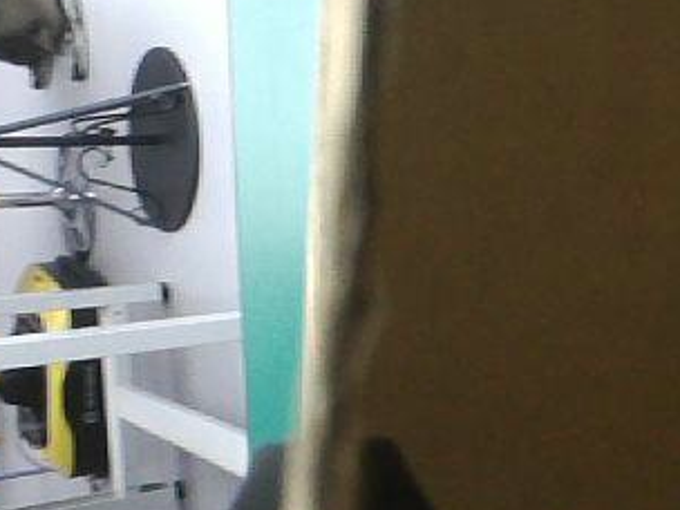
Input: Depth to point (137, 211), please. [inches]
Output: 134.8
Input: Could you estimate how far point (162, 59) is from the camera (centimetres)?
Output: 309.1
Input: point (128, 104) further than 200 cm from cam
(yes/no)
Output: Yes.
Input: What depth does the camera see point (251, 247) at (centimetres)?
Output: 62.1
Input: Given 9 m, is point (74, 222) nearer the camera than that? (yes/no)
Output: Yes.
